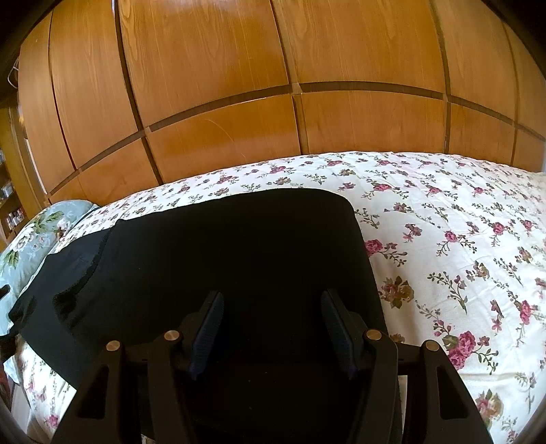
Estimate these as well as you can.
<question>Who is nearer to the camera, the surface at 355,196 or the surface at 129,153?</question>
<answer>the surface at 355,196</answer>
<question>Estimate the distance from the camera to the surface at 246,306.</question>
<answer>126 millimeters</answer>
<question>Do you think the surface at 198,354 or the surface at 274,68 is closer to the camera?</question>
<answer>the surface at 198,354</answer>
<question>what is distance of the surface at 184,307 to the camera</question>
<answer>134 millimeters</answer>
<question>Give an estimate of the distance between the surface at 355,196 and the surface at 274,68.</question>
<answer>325 millimeters</answer>
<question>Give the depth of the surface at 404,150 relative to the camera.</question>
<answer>406 millimeters</answer>
